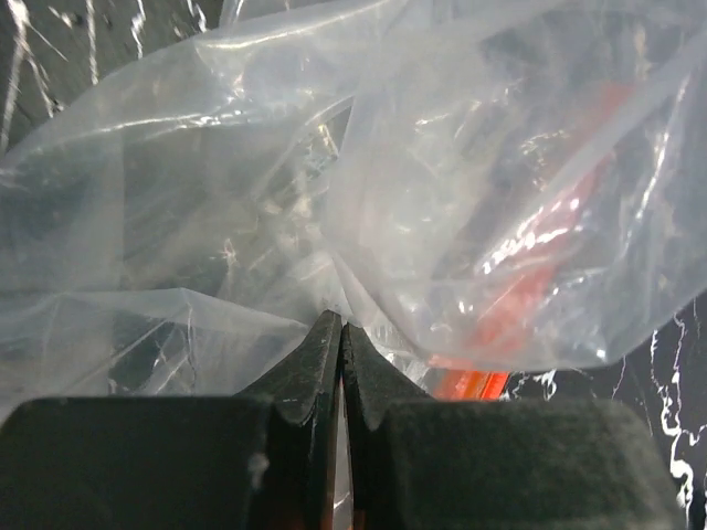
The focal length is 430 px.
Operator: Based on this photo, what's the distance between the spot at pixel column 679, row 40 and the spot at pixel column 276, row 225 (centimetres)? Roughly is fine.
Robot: ~22 cm
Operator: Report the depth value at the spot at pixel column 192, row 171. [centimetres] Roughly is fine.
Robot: ~13 cm
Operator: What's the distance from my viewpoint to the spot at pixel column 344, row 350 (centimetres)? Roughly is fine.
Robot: ~11 cm
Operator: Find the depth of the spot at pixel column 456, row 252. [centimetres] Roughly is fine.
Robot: ~18 cm
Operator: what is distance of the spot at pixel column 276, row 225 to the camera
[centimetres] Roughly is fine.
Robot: ~14 cm
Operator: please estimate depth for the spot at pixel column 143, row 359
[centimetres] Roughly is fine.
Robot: ~13 cm
